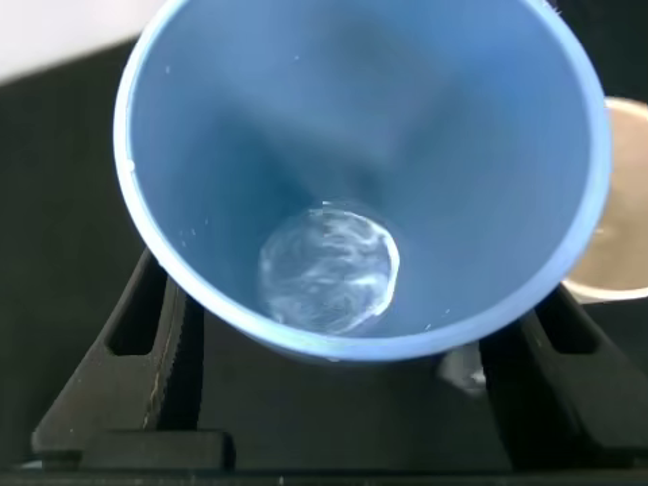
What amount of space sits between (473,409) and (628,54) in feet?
0.777

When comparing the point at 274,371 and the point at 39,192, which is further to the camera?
the point at 39,192

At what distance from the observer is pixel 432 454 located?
0.773 feet

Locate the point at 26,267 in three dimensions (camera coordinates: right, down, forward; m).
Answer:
(-0.205, 0.017, 0.285)

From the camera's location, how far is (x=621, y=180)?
0.610 feet

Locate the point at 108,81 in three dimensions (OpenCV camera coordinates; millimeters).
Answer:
(-163, -122, 318)

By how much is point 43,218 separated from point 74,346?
96 millimetres

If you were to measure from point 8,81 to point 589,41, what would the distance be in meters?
0.420

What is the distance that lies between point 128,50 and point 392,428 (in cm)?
32.2

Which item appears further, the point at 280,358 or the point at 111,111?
the point at 111,111

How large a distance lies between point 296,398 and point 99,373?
188mm

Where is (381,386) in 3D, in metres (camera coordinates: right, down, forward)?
(0.032, 0.080, 0.247)

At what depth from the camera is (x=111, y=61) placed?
322mm

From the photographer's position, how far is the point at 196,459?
6.2 cm

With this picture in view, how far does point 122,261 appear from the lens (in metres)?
0.280

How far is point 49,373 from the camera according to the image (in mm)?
264

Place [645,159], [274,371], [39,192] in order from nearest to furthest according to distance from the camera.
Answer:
[645,159]
[274,371]
[39,192]

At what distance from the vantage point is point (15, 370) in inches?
10.49

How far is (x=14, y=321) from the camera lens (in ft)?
0.902

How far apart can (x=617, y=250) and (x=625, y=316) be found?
0.235 feet

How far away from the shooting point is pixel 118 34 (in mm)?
325

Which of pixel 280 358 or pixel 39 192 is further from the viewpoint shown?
pixel 39 192

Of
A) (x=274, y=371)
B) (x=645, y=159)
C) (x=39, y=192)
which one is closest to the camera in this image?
(x=645, y=159)
